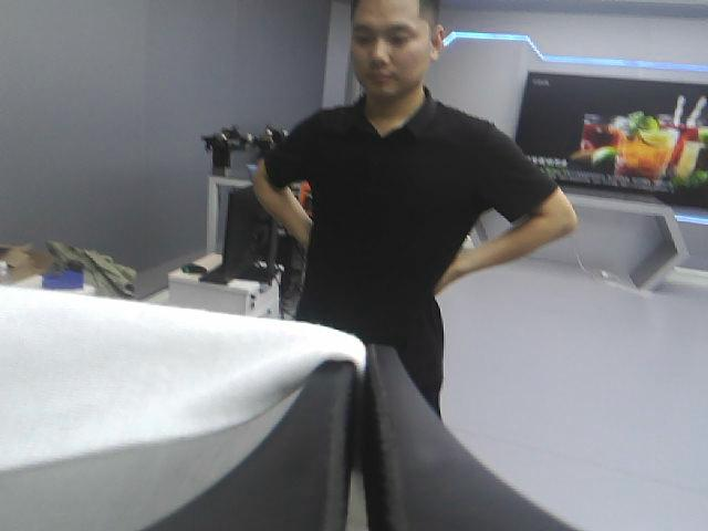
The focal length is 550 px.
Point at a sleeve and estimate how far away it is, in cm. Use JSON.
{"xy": [514, 187], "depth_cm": 97.4}
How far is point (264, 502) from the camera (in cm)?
6.4
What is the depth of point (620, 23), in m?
3.198
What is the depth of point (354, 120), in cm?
104.5
